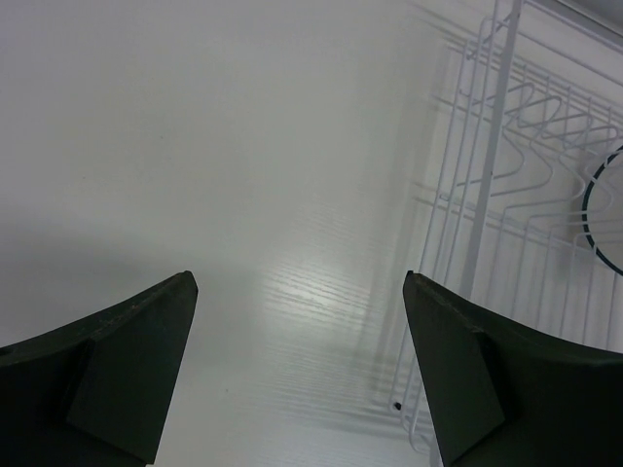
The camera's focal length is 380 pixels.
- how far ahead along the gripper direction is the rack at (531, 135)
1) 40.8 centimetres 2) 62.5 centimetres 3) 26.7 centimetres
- 3
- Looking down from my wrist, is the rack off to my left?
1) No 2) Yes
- 1
